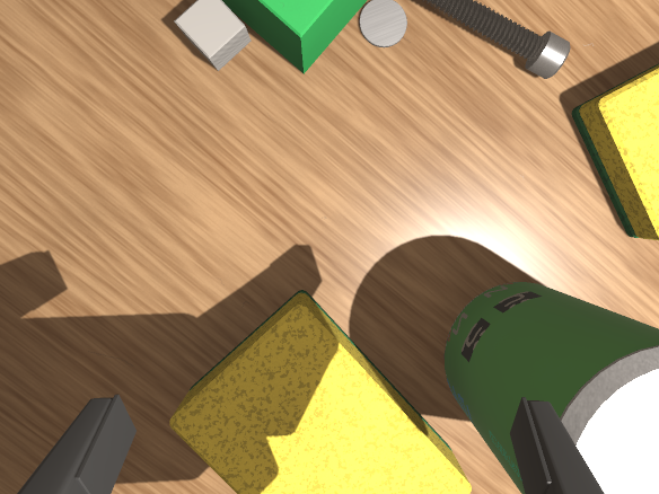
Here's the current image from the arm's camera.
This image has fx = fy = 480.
Ignoring sideways offset, the sponge seen at [312, 416] is ahead of the fingertips along the gripper's axis by 4.4 cm.
For alignment with the sponge seen at [312, 416], the direction of travel is left.
Of the spot at [212, 140] and the coin seen at [383, 23], the one with less distance to the fingertips is the spot at [212, 140].
The gripper's remaining advance to be level with the bolt seen at [493, 25] is 16.0 cm.
